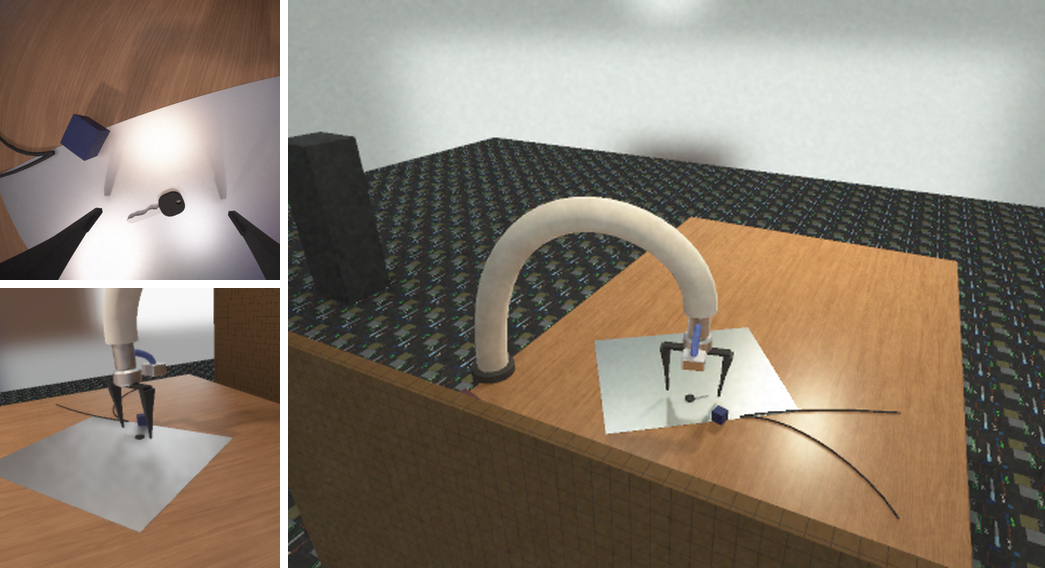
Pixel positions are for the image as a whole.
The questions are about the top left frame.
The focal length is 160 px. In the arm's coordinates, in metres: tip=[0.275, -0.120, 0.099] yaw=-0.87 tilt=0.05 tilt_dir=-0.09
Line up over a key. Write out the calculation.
Key: at (163, 207)
Where the gripper would land: (165, 210)
Offset right in the picture ≈ -0.001 m
Offset up in the picture ≈ 0.002 m
Picture right, in the arm's axes = (cos(yaw), sin(yaw)) = (cos(-0.87), sin(-0.87)) = (0.645, -0.764)
Picture up, in the arm's axes = (-sin(yaw), cos(yaw)) = (0.764, 0.645)
Move = offset right × picture right + offset up × picture up = -0.001 × (0.645, -0.764) + 0.002 × (0.764, 0.645) = (0.001, 0.002) m
Target = tip + move = (0.275, -0.120) + (0.001, 0.002) = (0.276, -0.118) m
Distance to move = √(0.001² + 0.002²) = 0.002 m
Lined up to begin with (within 0.02 m)? 0.002 < 0.02, so yes
